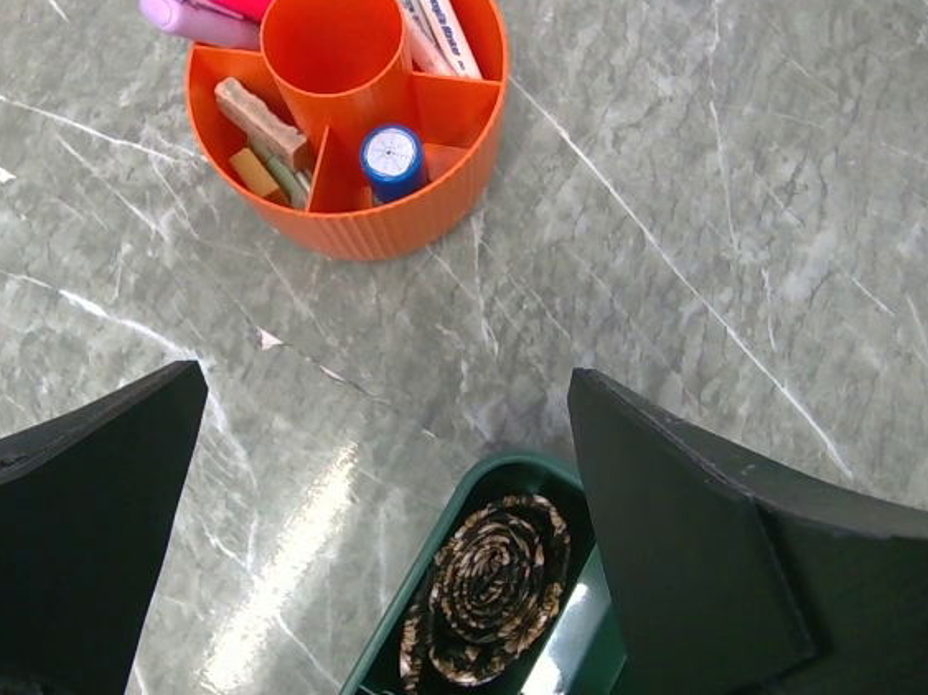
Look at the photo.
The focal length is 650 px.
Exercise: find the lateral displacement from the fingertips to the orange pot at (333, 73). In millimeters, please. 34 millimeters left, roughly.
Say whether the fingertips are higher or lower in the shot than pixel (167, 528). The fingertips are higher in the shot.
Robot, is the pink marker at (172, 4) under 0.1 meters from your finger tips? No
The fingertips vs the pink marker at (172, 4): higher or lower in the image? The fingertips are lower in the image.
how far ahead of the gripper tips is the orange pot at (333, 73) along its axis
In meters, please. Around 0.205 meters to go.
